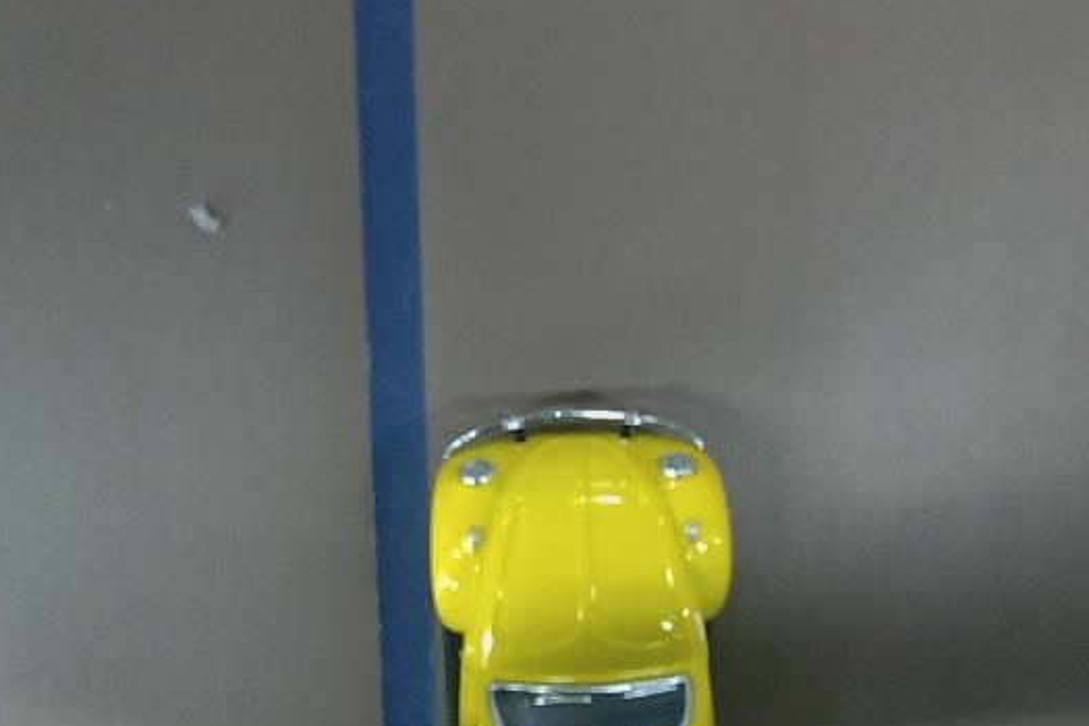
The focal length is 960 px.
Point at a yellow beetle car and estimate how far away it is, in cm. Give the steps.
Position in the image: (579, 525)
Edge pixels: (459, 682), (708, 682)
Size in the image = 708 − 459 = 249 px
Physical size ≈ 3.7 cm
Depth = focal length × physical size ÷ size in the image = 960 × 3.7 ÷ 249 = 14.3 cm
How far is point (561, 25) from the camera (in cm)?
16.4
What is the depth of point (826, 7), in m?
0.164
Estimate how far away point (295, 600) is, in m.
0.179
